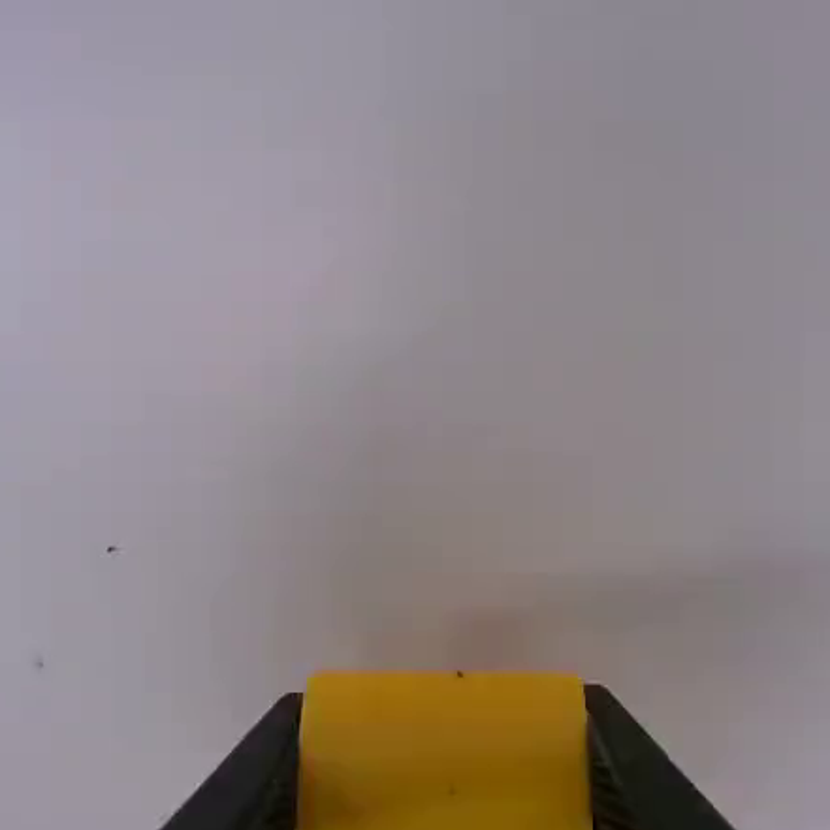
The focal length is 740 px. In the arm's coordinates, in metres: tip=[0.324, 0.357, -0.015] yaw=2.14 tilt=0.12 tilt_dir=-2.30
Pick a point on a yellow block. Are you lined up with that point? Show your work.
Yellow block: at (445, 812)
Spot straight below the gripper: (450, 730)
Error right in the image ≈ 0.000 m
Error up in the image ≈ 0.006 m (measured in the arm's xy plane; from this camera angle, the point appears below the landing spot)
Image right, in the arm's axes = (cos(yaw), sin(yaw)) = (cos(2.14), sin(2.14)) = (-0.539, 0.842)
Image up, in the arm's axes = (-sin(yaw), cos(yaw)) = (-0.842, -0.539)
Move = error right × image right + error up × image up = 0.000 × (-0.539, 0.842) + 0.006 × (-0.842, -0.539) = (-0.005, -0.003) m
Goal = tip + move = (0.324, 0.357) + (-0.005, -0.003) = (0.319, 0.354) m
Distance to move = √((-0.005)² + (-0.003)²) = 0.006 m
Lined up (within 0.02 m)? 0.006 < 0.02, so yes
